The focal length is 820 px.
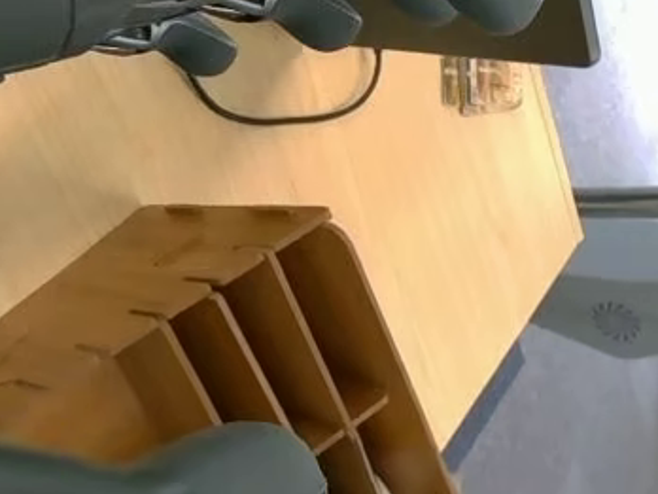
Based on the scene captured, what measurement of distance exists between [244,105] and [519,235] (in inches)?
12.13

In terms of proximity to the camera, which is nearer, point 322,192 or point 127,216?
point 127,216

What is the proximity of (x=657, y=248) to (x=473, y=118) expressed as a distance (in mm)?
827

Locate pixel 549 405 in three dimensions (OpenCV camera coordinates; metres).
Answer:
(0.545, 0.392, 2.053)

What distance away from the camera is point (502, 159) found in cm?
63.5

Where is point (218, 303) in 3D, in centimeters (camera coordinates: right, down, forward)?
(-4.1, 2.1, 30.1)

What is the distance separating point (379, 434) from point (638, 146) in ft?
7.20

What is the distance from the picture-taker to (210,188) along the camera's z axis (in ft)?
1.38

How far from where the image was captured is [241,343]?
309 mm

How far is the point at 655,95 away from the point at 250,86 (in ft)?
7.56

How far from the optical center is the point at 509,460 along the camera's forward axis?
6.222 feet

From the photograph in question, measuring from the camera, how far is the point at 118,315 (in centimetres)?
30.1

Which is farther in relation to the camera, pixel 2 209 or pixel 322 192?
pixel 322 192

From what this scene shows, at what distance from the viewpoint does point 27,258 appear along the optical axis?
341 millimetres

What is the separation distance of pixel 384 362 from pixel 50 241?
15.1 cm

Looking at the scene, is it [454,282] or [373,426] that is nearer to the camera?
[373,426]

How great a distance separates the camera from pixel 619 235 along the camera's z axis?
139.2 cm

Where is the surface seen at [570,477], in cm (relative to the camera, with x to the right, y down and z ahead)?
(62.4, 59.7, 215.4)

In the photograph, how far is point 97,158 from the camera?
364 millimetres

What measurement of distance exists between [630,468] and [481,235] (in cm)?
213.7

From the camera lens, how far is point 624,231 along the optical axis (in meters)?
1.39
